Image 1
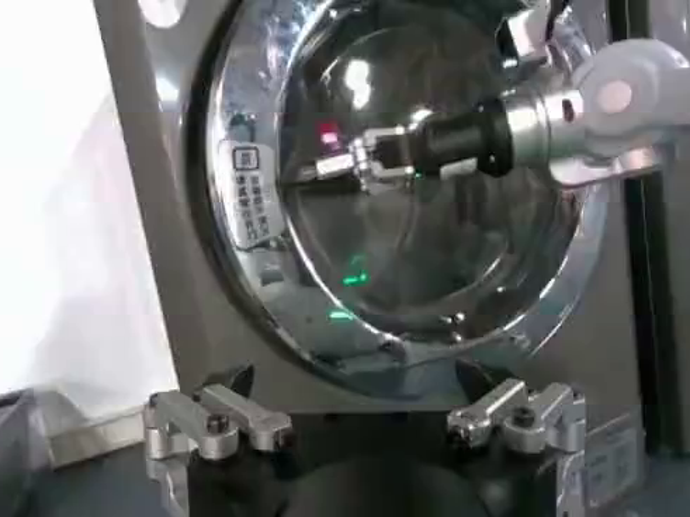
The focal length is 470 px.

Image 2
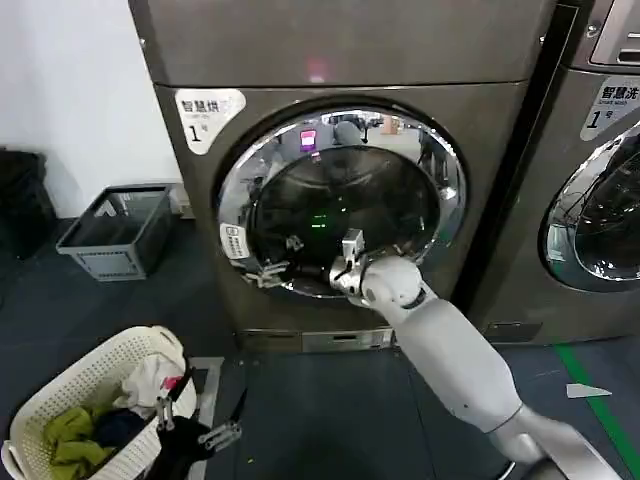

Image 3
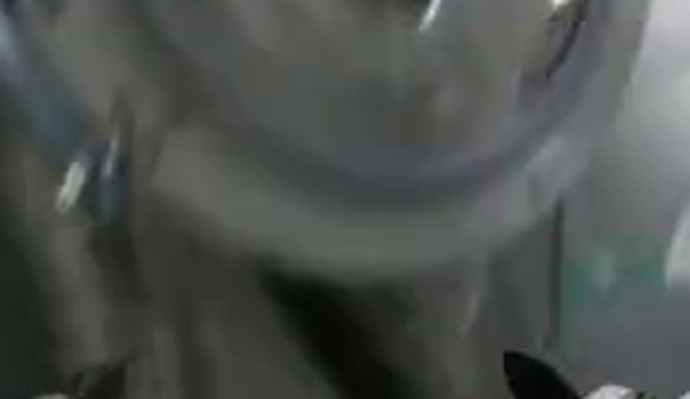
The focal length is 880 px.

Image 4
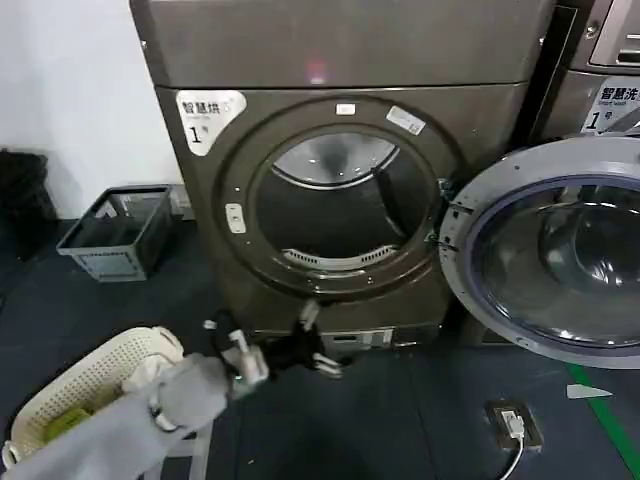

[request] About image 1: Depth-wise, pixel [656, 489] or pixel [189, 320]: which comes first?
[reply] Pixel [189, 320].
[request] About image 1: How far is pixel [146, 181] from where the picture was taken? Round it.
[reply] 0.50 m.
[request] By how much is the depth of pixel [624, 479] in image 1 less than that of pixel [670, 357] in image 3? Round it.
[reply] 0.18 m.
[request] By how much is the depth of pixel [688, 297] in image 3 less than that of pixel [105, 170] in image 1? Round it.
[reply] 0.19 m.
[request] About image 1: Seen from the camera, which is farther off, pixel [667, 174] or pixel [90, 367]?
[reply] Pixel [90, 367].
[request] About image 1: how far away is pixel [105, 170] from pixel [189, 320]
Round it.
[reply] 0.83 m.
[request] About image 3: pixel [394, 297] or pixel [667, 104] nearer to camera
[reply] Pixel [394, 297].
